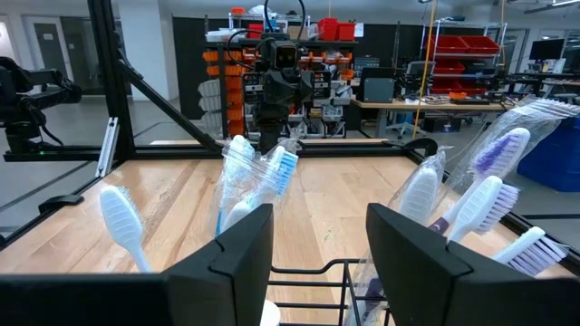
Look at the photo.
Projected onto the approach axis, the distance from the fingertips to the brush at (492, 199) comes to 32mm.
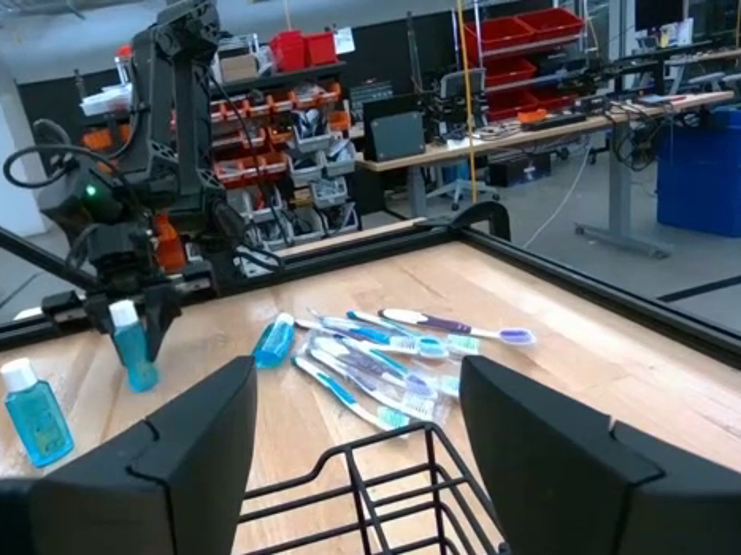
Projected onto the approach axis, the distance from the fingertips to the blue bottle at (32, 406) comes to 260mm.
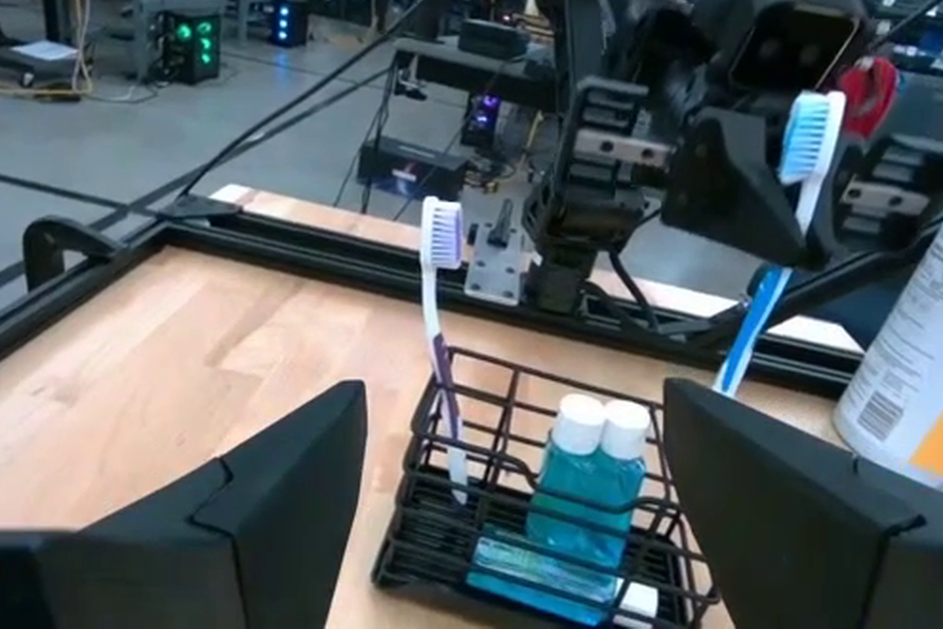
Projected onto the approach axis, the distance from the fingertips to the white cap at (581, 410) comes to 161mm.
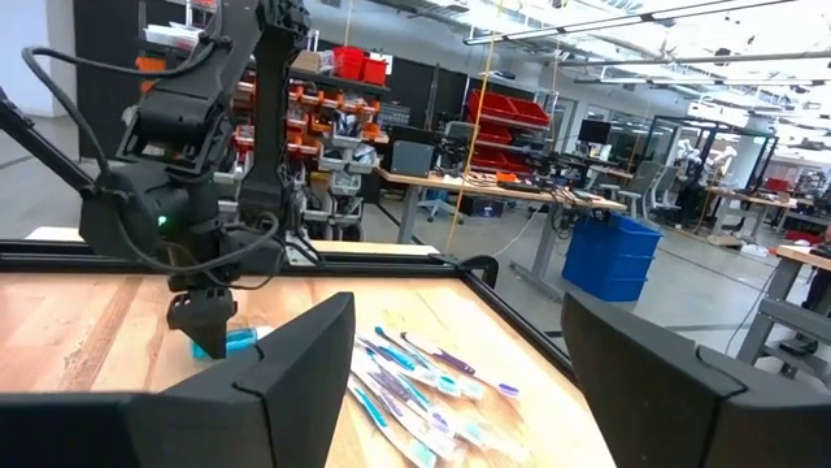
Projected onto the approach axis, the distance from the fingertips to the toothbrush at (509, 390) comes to 312mm.
